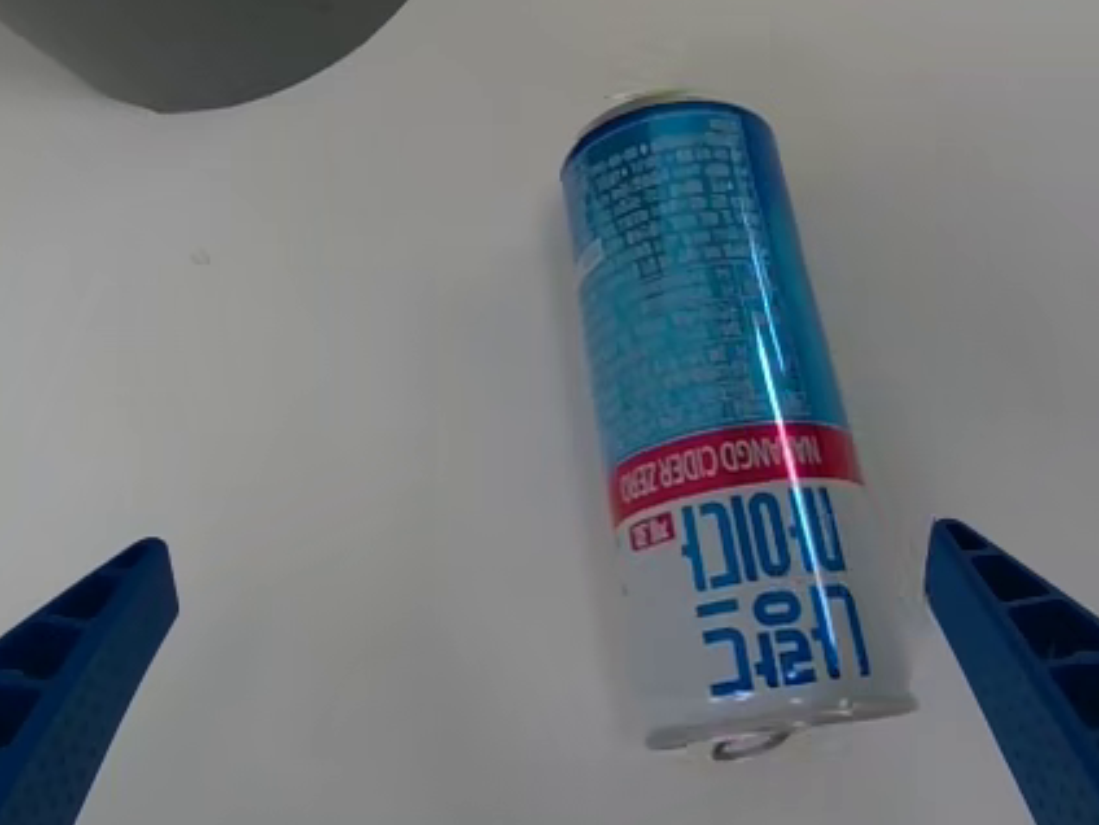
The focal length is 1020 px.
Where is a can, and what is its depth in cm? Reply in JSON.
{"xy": [714, 421], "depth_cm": 19.7}
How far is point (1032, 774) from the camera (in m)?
0.107
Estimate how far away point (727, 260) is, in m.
0.212
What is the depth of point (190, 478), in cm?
27.0
